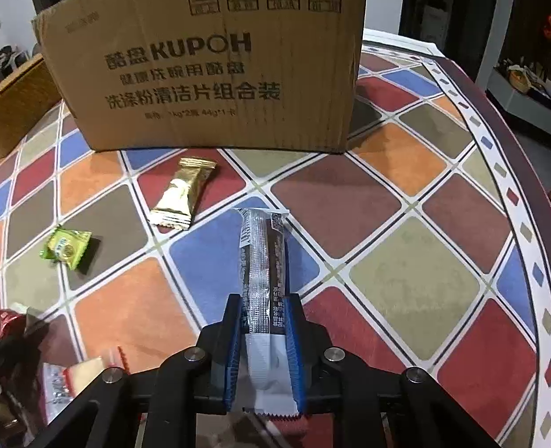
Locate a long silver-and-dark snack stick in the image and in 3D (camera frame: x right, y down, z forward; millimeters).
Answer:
[263, 264], at (-5, 18, 120)

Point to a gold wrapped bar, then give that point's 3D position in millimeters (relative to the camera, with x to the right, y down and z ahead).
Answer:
(183, 193), at (-59, -20, 169)

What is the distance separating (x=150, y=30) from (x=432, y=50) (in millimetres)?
529

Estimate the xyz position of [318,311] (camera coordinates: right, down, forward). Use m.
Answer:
(0.022, 0.044, 0.133)

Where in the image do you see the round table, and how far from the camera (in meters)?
(414, 206), 0.170 meters

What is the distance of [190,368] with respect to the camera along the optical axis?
65 mm

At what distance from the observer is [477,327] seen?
120 millimetres

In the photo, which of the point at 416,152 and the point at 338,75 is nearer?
the point at 338,75

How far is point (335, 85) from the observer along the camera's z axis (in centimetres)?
14.9

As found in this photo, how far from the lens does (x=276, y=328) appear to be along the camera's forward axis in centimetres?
10.1

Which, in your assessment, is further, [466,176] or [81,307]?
[466,176]

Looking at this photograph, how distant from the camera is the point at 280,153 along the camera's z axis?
201 mm

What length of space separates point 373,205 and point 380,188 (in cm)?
1.8

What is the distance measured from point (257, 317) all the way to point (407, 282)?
0.290 ft

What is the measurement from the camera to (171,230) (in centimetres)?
16.5

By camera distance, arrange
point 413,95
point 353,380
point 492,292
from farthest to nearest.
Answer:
1. point 413,95
2. point 492,292
3. point 353,380

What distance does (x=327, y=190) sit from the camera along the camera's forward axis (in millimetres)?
179

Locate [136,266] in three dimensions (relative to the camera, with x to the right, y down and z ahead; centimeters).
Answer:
(-8.4, 2.6, 15.0)

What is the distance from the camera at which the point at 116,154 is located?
8.43 inches

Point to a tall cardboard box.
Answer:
(210, 54)

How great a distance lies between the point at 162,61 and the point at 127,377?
6.72 inches
